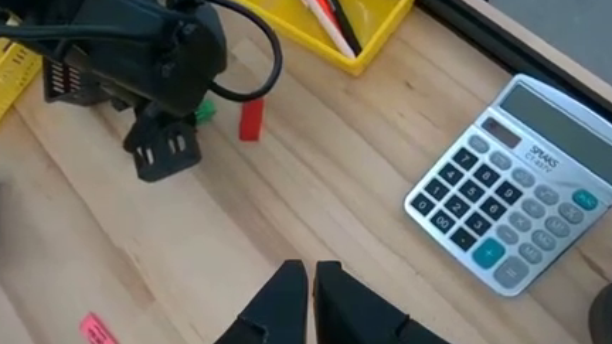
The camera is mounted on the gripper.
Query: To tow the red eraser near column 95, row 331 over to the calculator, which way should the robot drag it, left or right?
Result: right
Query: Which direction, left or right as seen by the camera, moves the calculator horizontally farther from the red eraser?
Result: right
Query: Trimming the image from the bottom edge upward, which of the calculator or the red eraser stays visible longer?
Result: the calculator
